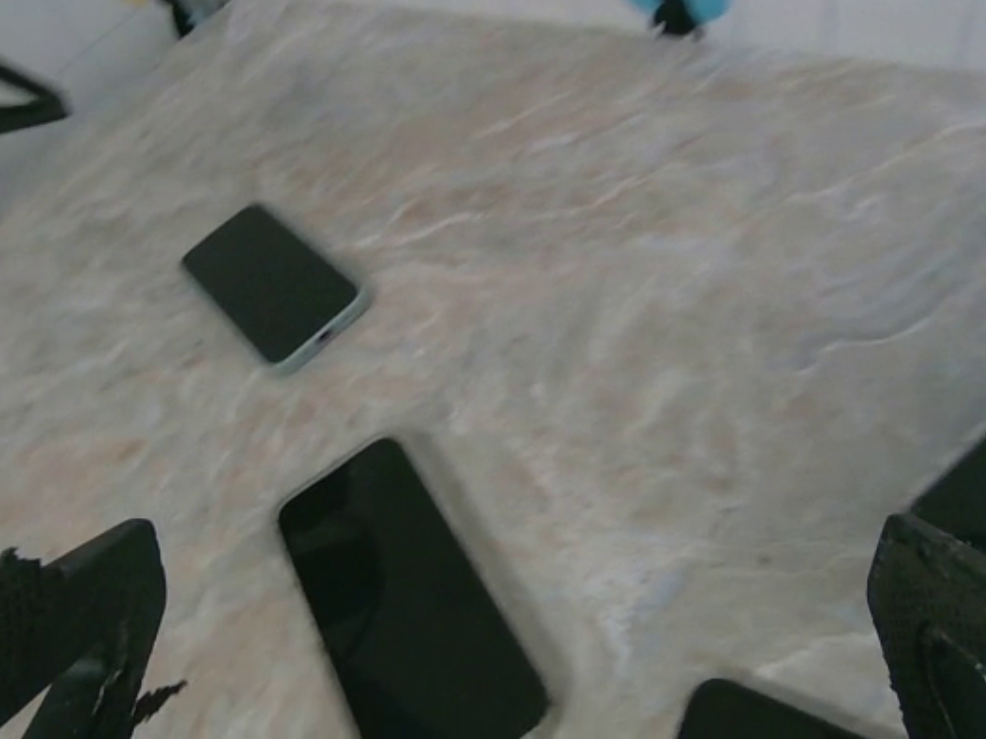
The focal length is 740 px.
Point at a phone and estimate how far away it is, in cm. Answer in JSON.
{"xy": [427, 655], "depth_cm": 28.4}
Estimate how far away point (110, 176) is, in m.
0.625
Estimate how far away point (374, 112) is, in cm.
56.9
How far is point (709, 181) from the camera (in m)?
0.418
